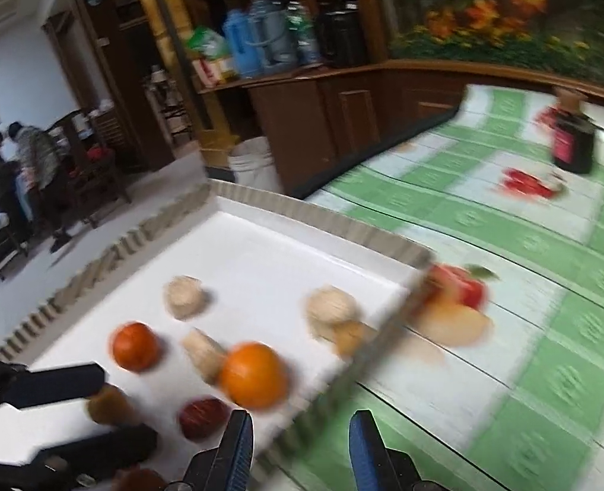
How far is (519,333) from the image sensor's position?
0.597 ft

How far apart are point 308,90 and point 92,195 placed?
238.2 centimetres

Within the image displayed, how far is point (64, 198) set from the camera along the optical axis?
2.649 meters

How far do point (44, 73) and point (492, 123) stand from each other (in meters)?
4.933

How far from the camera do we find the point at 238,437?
9.2cm

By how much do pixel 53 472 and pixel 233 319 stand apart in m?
0.161

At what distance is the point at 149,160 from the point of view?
3409 mm

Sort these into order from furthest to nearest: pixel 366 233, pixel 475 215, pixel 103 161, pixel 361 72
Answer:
pixel 103 161 → pixel 361 72 → pixel 475 215 → pixel 366 233

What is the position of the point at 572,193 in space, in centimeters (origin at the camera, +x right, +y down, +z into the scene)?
(26.6, -6.9, 29.1)

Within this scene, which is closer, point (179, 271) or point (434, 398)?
point (434, 398)

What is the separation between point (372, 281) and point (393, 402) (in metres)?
0.087

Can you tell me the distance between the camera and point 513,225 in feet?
0.872

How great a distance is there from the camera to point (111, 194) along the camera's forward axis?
3020 mm

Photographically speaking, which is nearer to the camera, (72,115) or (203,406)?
(203,406)

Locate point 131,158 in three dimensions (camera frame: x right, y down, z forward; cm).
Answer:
(-172.1, -98.2, 343.6)

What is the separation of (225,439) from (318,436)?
0.285ft

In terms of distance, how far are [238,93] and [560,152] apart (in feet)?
6.067

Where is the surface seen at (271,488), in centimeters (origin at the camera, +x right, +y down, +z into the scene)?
(-1.4, 11.2, 14.2)

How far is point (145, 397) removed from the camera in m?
0.196

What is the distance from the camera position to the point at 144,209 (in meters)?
2.648

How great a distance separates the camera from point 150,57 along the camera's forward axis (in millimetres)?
3669

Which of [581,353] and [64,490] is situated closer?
[64,490]

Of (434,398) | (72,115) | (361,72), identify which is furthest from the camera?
(72,115)
